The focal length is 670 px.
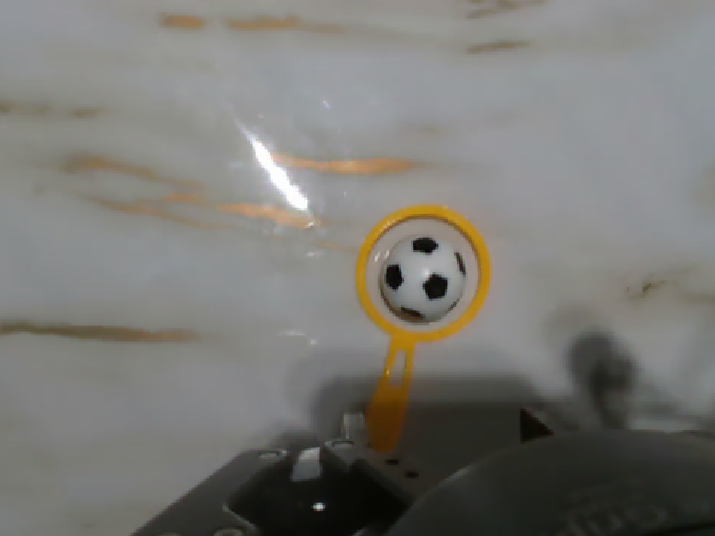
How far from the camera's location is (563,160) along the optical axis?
0.30 metres

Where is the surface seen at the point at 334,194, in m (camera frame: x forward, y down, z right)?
(0.298, -0.033, -0.010)

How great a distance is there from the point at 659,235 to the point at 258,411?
19.5cm

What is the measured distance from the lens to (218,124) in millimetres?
294

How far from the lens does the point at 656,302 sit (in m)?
0.31

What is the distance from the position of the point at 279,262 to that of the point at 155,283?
55 mm

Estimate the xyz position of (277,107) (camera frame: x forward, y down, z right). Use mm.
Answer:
(296, -70, -35)

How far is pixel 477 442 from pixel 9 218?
0.747 ft

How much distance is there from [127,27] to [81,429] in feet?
0.58

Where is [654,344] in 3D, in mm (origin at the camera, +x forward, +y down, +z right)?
(309, 34, 133)

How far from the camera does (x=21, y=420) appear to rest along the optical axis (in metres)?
0.29

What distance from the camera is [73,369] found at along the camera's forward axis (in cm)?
28.9

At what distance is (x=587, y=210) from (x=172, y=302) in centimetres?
18.9

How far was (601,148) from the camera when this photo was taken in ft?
1.00

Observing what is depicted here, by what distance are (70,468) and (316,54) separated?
210 millimetres

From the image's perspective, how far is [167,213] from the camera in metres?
0.29

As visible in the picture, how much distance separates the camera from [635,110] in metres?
0.31

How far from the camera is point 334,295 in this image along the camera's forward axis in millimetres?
298

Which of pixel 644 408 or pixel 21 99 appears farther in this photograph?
pixel 644 408
